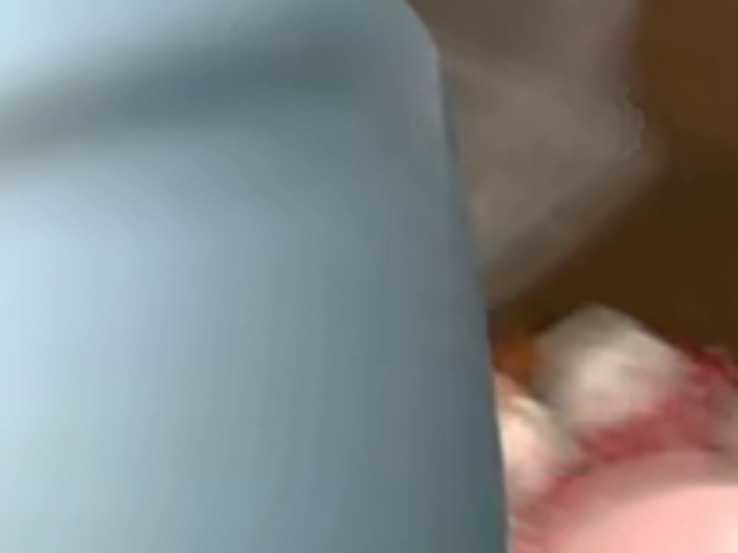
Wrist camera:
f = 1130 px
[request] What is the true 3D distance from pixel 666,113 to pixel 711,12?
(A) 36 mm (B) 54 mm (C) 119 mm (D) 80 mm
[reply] D
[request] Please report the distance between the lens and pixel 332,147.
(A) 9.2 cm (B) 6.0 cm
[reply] A
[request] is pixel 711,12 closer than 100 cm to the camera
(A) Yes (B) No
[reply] A
